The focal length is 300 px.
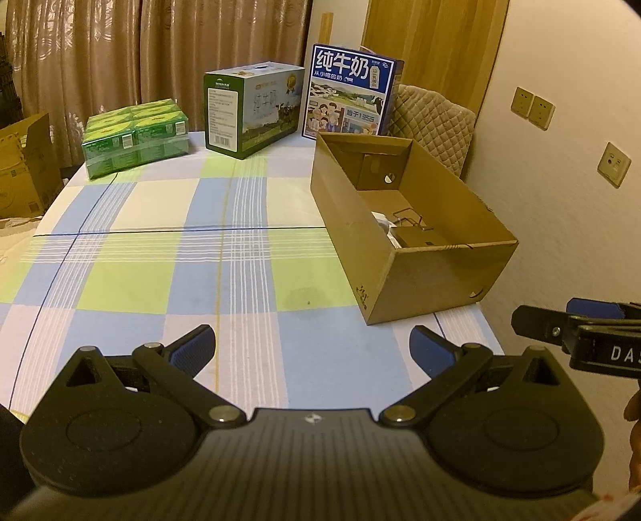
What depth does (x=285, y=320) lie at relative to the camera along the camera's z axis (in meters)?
0.372

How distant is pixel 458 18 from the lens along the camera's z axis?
62.8 cm

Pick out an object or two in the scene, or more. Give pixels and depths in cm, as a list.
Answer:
- bench (168,273): 40.2 cm
- green-and-white milk carton (252,112): 62.5 cm
- blue milk carton (351,96): 68.5 cm

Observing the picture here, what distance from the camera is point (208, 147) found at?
2.280 ft

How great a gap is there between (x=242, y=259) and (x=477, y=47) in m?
0.993

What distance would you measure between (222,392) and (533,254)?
2.988 feet

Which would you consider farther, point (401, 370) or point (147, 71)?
point (147, 71)

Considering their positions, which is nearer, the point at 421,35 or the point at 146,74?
the point at 421,35

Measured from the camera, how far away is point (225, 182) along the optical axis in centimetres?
59.5

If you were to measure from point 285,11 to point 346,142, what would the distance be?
1.244m

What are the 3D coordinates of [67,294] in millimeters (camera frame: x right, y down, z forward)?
(-366, 58, 334)

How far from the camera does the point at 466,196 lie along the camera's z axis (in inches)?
17.43

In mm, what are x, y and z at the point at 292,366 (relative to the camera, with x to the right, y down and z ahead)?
(-24, 126, 326)

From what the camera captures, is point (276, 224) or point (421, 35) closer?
point (276, 224)

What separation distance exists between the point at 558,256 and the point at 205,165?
97.8 cm

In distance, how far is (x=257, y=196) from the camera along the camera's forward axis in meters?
0.569

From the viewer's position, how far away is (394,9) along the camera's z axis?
24.00 inches

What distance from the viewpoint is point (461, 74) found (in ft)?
2.539
